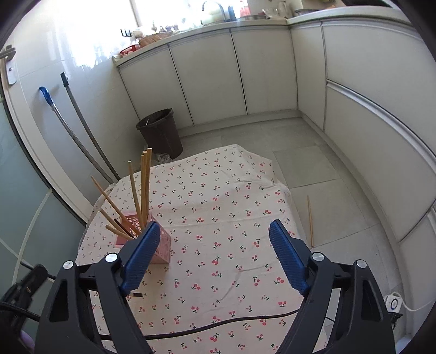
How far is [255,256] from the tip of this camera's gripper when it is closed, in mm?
204

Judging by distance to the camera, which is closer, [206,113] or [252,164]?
[252,164]

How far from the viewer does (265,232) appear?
317mm

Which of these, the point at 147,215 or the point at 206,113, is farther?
the point at 206,113

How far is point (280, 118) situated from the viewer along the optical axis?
1158 millimetres

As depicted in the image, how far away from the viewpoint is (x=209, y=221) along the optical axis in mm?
367

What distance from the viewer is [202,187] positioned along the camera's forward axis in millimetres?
444

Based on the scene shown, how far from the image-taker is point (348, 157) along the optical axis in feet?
1.990

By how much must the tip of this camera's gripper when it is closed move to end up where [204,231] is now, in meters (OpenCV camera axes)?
(-0.023, 0.075, 0.224)

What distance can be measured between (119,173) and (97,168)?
306 millimetres

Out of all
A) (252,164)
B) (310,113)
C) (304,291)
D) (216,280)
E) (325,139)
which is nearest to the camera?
(304,291)

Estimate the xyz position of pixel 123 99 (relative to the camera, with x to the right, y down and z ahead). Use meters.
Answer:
(-0.635, -0.557, 0.943)

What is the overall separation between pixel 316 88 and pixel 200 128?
2.853 feet

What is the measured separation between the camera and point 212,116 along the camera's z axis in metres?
1.158

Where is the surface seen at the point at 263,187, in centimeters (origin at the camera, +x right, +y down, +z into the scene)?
(11.8, 1.9, 40.2)

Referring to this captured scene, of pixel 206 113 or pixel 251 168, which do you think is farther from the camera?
pixel 206 113

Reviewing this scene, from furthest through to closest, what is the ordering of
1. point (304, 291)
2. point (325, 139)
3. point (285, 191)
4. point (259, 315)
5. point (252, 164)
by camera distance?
point (325, 139)
point (252, 164)
point (285, 191)
point (259, 315)
point (304, 291)

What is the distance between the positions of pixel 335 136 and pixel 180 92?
99.8 cm

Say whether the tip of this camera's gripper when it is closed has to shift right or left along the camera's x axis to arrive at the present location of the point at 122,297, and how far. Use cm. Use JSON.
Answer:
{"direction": "left", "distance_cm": 3.9}

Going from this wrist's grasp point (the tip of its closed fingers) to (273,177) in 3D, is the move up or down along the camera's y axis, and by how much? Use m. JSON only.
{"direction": "up", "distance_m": 0.045}

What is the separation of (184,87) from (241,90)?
38.9 cm

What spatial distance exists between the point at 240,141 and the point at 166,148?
0.476 meters

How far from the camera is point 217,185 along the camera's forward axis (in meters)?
0.433

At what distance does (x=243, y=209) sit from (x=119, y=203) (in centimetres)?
39.6

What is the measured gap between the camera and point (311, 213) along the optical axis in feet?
1.904

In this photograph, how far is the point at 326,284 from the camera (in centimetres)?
5.0

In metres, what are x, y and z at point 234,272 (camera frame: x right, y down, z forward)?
(0.035, 0.169, 0.272)
